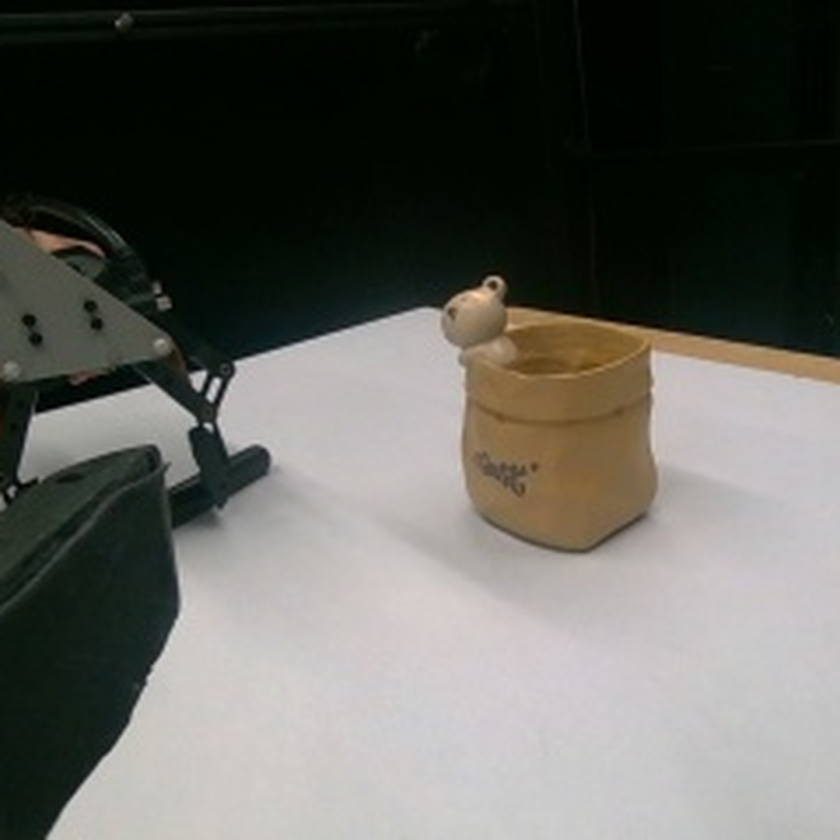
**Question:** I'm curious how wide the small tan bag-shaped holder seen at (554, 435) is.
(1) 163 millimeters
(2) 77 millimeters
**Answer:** (2)

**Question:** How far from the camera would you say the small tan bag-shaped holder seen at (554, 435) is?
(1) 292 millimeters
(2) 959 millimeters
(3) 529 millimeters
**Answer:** (1)

